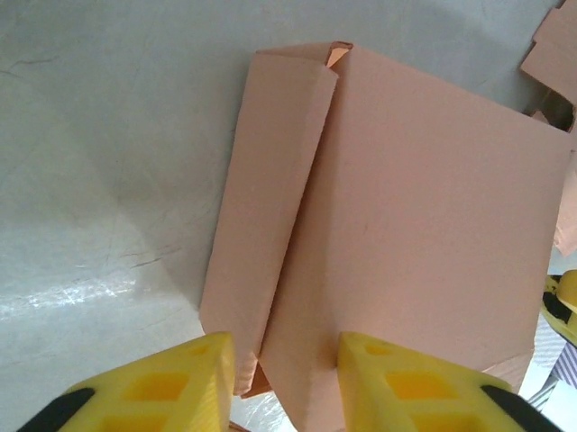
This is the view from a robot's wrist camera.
**At what distance from the camera does the main panel near (424, 226) appear?**
10.1 centimetres

**Find the distance between point (59, 141) and the main panel near (424, 226).**
10.4 centimetres

**Camera-to-point (419, 290) range?**
10.7 centimetres

**Estimate depth: point (18, 147).**
9.1 centimetres

**Give me the depth of point (59, 141).**
9.5 centimetres

**Camera distance of point (134, 130)?**
10.4 centimetres

